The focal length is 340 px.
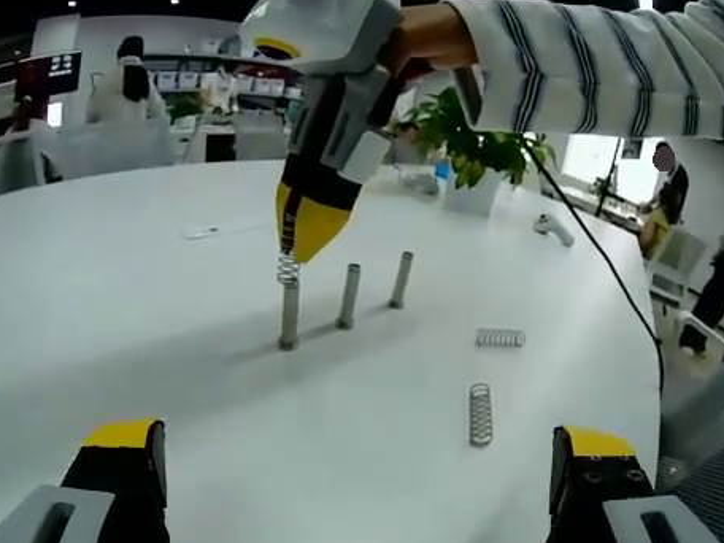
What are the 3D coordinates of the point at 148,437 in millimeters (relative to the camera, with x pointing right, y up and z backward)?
(-67, -51, -80)

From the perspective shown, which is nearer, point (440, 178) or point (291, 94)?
point (440, 178)

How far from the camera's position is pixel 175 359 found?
22.0 cm

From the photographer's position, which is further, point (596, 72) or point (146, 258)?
point (146, 258)

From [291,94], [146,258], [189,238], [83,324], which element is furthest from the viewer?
[291,94]

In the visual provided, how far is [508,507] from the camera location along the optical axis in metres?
0.15

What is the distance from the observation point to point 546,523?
5.33 inches

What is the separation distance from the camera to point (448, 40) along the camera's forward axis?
0.17 metres

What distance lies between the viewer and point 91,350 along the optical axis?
0.656 feet

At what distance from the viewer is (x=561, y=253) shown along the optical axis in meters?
0.67

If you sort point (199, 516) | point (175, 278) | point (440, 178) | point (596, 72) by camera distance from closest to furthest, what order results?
point (199, 516), point (596, 72), point (175, 278), point (440, 178)

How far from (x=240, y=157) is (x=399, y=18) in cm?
224.7

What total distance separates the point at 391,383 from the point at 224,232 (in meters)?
0.34

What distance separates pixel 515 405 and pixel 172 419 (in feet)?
0.81

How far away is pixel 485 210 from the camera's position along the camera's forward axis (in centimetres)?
85.4

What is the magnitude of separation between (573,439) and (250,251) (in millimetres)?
397

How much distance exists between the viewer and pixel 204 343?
0.798 feet

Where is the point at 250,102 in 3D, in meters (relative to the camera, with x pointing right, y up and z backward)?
(-1.950, 2.941, -5.099)

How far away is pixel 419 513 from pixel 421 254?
0.39 metres

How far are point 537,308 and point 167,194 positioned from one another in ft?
2.29

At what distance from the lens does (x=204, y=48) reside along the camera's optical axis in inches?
168.62

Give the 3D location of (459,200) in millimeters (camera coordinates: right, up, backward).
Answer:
(256, 186, -844)

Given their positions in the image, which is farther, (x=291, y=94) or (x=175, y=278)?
(x=291, y=94)
